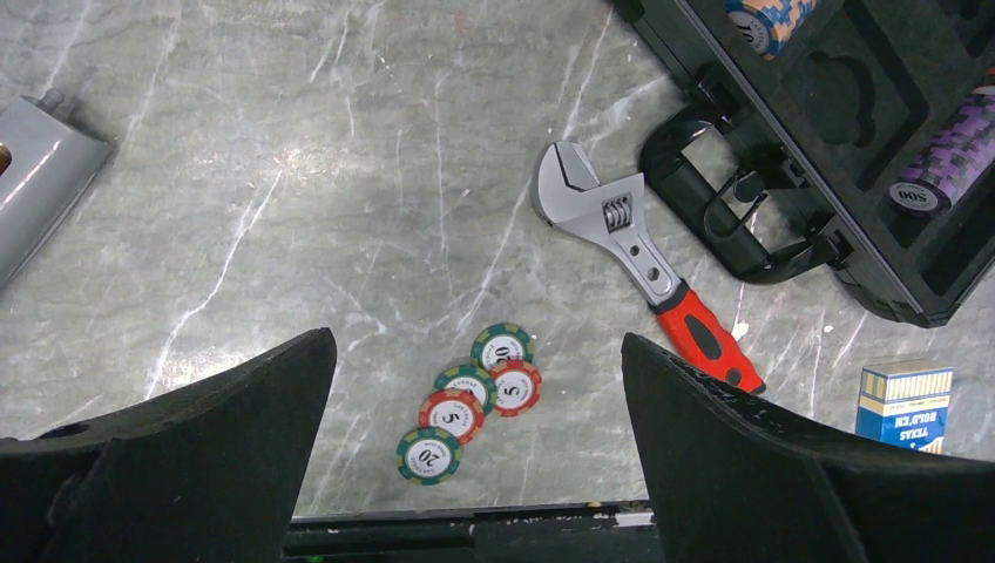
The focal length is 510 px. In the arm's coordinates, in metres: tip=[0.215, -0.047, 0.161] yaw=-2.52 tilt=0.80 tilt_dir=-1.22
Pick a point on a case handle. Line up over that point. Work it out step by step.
Case handle: at (728, 199)
Spot straight below the gripper: (415, 282)
Gap right in the picture ≈ 0.198 m
Gap up in the picture ≈ 0.053 m
Picture right, in the arm's axes = (cos(yaw), sin(yaw)) = (cos(-2.52), sin(-2.52)) = (-0.813, -0.582)
Picture up, in the arm's axes = (-sin(yaw), cos(yaw)) = (0.582, -0.813)
Move = gap right × picture right + gap up × picture up = 0.198 × (-0.813, -0.582) + 0.053 × (0.582, -0.813) = (-0.130, -0.158) m
New position = tip + move = (0.215, -0.047) + (-0.130, -0.158) = (0.085, -0.205) m
Distance to move = √((-0.130)² + (-0.158)²) = 0.205 m
Lined up to begin with (within 0.02 m)? 0.205 ≥ 0.02, so no
